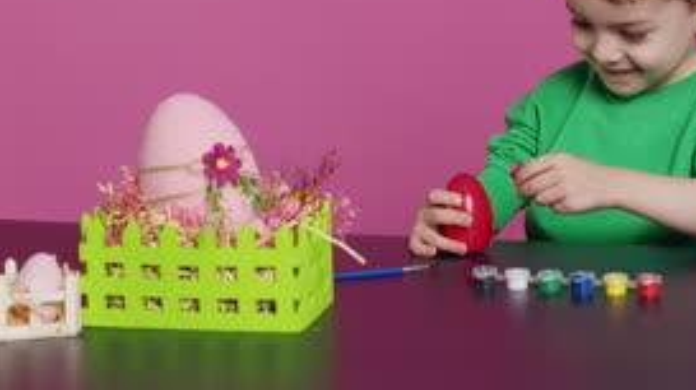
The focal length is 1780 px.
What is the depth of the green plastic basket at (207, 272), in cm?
166.7
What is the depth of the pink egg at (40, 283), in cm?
164.9
